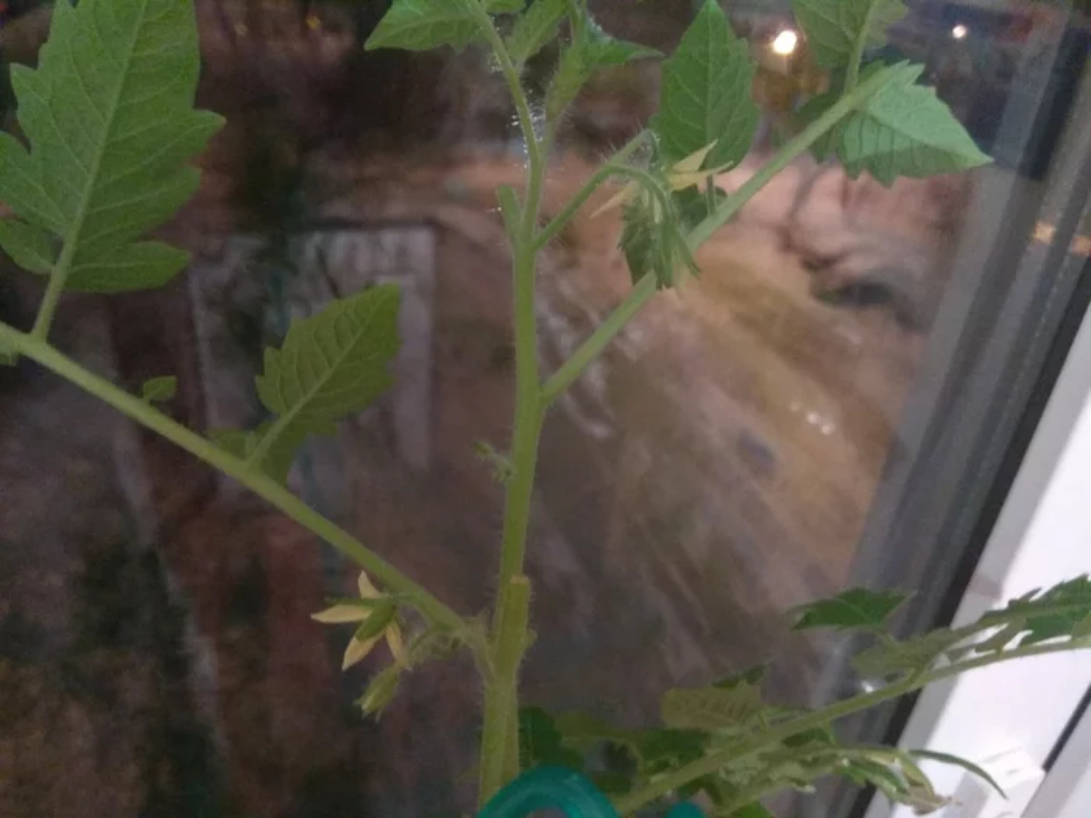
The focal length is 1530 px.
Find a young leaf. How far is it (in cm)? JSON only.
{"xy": [328, 368], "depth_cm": 33.5}
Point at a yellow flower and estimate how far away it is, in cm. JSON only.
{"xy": [368, 620], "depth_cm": 32.1}
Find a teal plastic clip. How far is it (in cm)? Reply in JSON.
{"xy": [560, 798], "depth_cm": 32.5}
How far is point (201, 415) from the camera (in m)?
0.441
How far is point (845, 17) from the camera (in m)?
0.341
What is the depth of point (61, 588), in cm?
44.3
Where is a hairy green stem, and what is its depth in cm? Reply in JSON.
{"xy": [522, 460], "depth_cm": 33.0}
